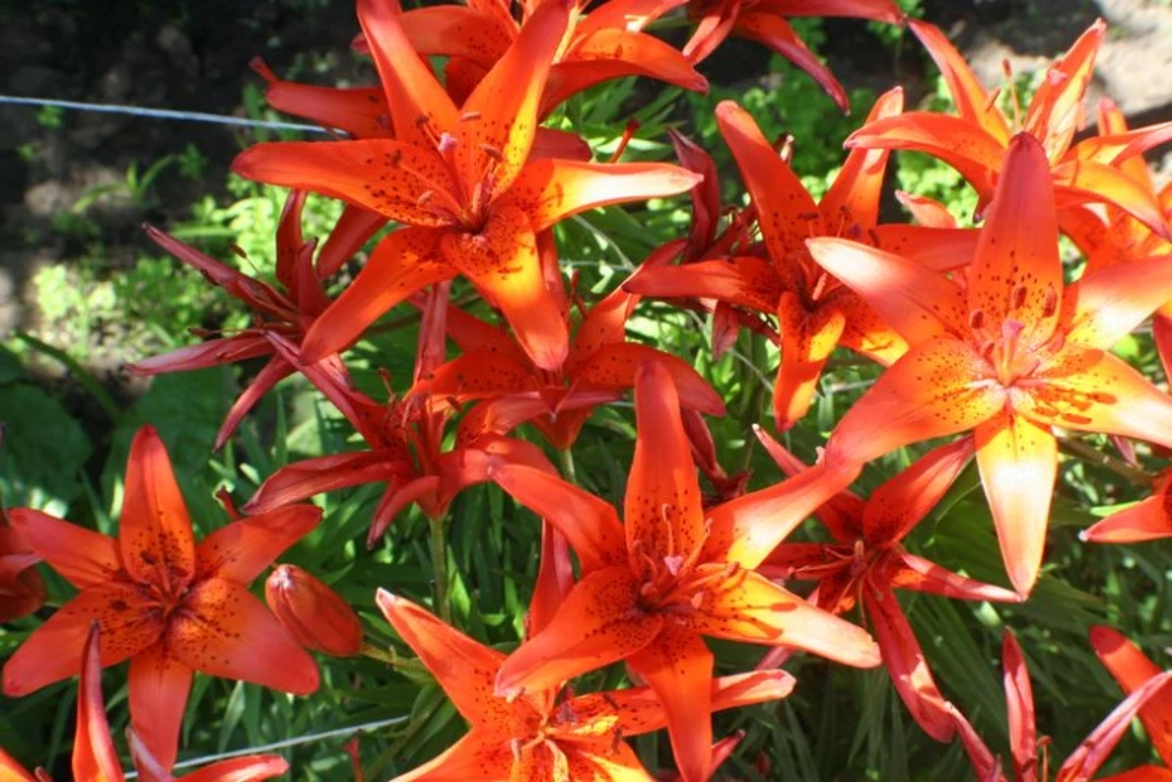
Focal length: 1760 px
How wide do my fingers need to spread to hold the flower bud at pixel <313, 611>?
~0.021 meters
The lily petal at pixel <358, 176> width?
~0.023 meters
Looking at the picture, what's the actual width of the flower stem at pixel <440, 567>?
~0.006 meters
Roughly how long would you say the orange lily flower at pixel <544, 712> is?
~0.128 meters
